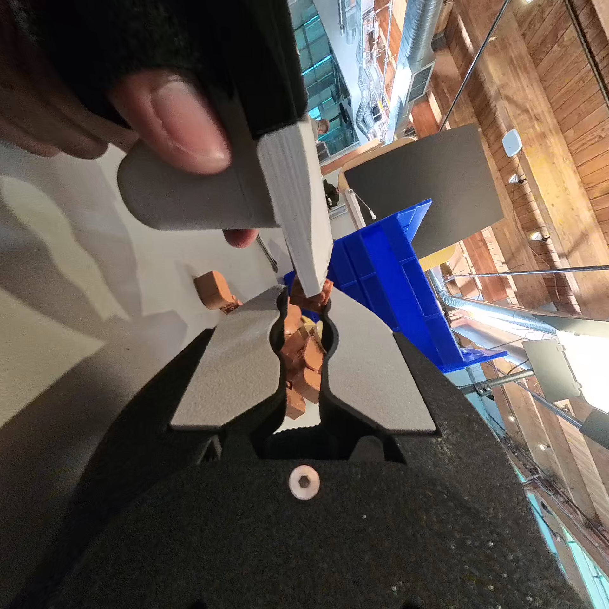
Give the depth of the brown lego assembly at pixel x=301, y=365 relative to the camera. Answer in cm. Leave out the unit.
20.1
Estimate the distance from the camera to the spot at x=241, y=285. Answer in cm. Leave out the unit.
24.9
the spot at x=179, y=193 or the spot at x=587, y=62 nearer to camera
spot at x=179, y=193
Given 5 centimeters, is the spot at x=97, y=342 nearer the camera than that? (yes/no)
No
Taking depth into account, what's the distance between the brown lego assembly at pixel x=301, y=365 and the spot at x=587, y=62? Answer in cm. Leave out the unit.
394.6
